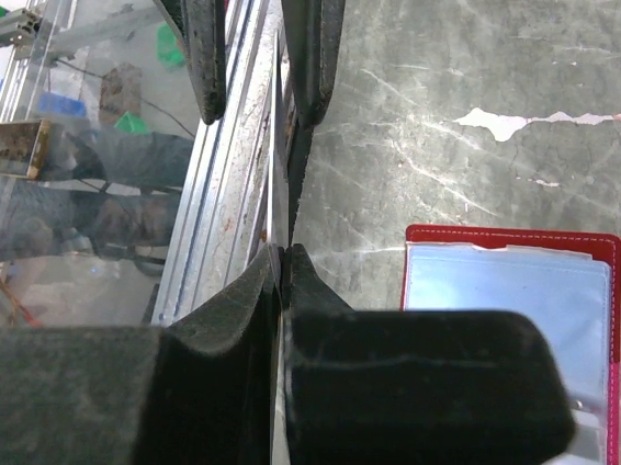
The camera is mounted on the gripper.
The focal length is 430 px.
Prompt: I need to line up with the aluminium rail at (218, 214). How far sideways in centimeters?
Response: Left: 6.5 centimeters

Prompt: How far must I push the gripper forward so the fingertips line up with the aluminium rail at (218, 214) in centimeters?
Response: ~13.0 centimeters

